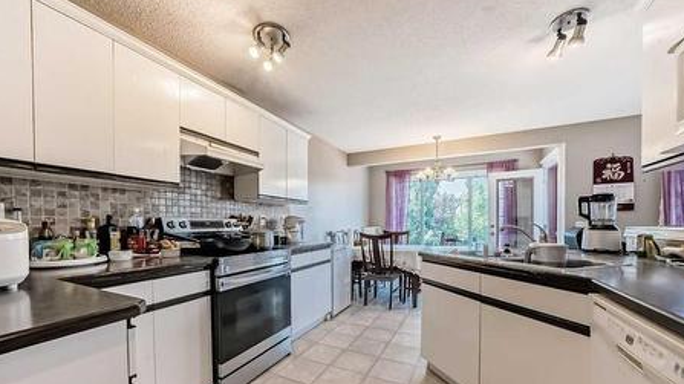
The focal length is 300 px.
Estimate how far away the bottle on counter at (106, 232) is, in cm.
167.7
